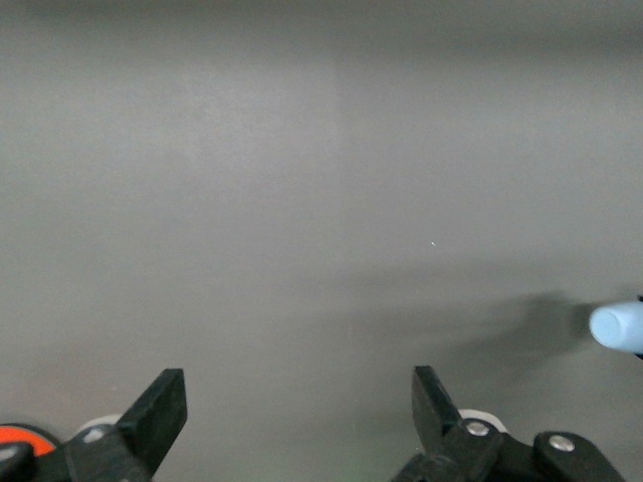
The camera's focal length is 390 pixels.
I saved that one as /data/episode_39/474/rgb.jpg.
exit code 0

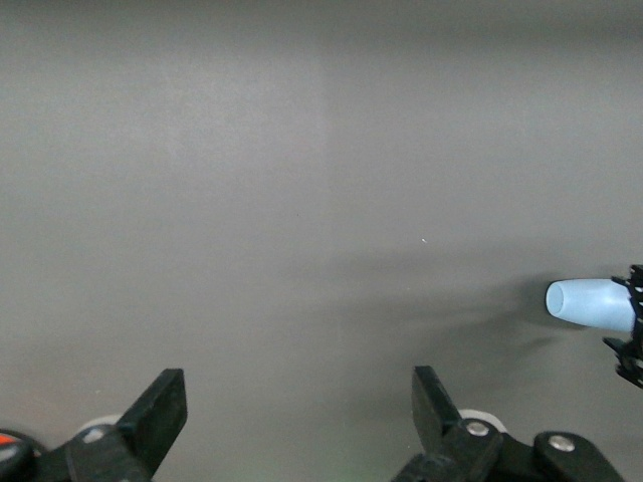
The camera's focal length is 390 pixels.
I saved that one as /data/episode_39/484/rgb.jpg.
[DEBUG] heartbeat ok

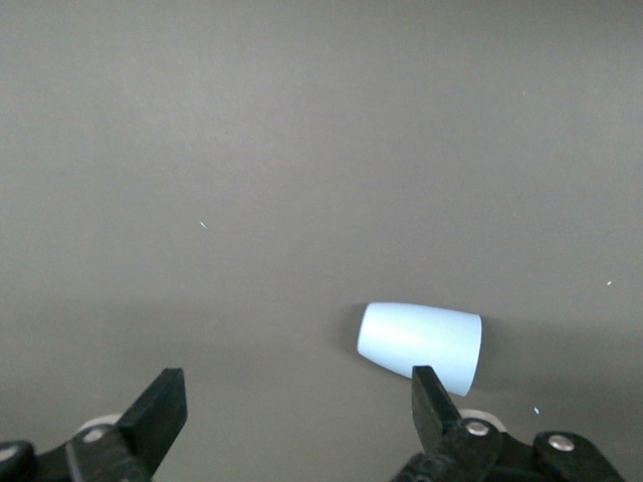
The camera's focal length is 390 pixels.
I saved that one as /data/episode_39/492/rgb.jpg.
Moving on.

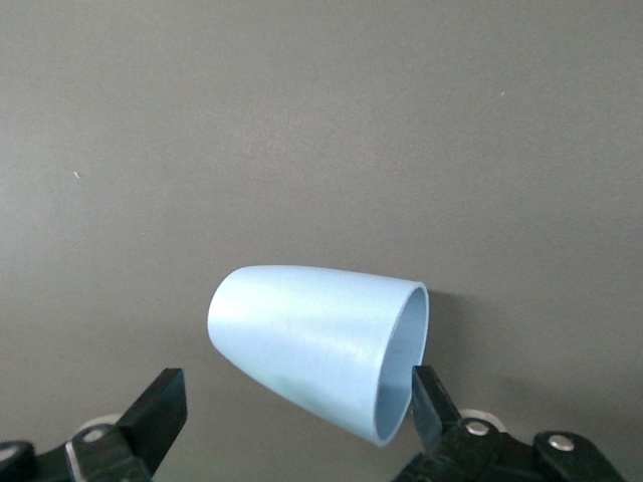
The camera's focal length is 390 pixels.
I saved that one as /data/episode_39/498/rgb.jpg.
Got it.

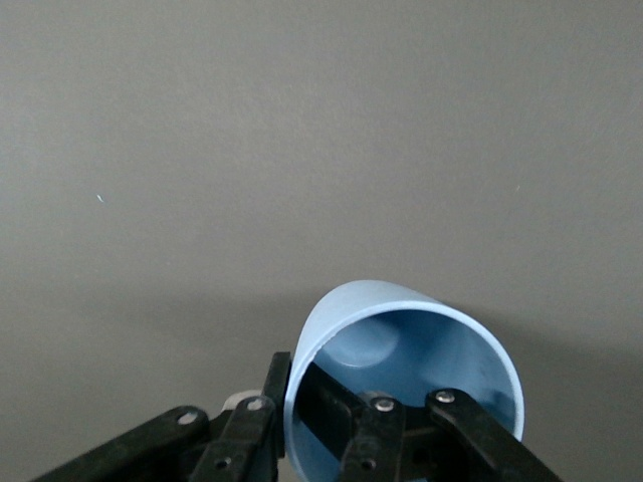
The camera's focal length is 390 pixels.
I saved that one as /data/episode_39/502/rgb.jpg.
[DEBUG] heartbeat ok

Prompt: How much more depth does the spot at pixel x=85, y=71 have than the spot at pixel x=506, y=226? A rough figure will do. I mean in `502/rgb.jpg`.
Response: around 10cm

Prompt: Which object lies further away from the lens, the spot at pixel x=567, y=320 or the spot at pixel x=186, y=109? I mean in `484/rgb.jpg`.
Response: the spot at pixel x=567, y=320

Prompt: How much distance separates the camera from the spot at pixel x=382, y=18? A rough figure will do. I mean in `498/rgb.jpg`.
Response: around 23cm

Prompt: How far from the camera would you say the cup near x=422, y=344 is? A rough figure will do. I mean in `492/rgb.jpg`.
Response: around 35cm

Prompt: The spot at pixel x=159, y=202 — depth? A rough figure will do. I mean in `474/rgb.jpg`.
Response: around 57cm

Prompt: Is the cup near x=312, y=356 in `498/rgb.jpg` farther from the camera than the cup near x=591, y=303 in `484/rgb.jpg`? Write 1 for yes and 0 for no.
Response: 0

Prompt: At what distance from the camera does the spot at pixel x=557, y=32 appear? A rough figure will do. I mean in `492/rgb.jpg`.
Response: around 37cm

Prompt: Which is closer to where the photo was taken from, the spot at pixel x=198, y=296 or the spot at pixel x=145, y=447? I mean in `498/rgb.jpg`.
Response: the spot at pixel x=145, y=447

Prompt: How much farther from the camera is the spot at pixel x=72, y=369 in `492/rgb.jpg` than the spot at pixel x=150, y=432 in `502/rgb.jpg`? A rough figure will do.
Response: 39cm

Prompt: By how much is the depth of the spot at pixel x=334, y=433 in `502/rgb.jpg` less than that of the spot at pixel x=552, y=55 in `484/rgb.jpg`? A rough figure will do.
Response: 45cm

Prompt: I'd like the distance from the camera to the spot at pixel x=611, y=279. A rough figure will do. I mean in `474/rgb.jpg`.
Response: around 62cm

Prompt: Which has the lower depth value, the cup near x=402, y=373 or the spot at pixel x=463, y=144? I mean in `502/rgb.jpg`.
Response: the cup near x=402, y=373

